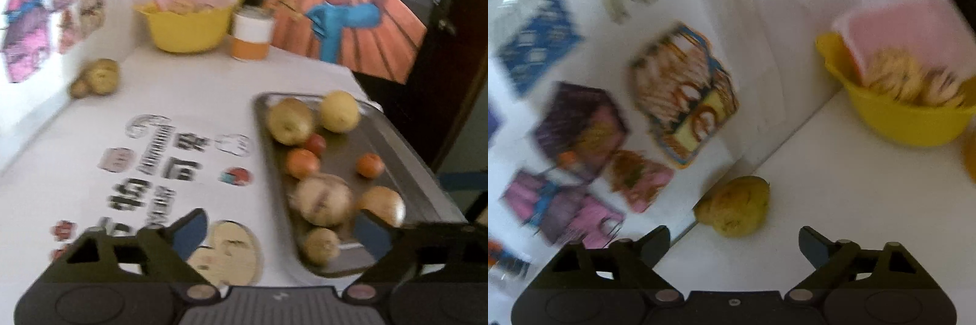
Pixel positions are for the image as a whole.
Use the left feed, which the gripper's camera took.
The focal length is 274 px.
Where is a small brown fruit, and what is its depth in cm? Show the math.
Location: (320, 245)
Edges: (306, 261), (335, 232)
Apparent size = sqrt((335 - 306)**2 + (261 - 232)**2) = 41 px
True size ~ 3.1 cm
Depth = focal length * true size / apparent size = 274 * 3.1 / 41 = 20.7 cm
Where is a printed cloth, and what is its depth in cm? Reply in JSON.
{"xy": [95, 149], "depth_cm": 24.9}
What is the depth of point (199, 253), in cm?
18.9
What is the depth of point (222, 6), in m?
0.502
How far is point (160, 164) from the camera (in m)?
0.258
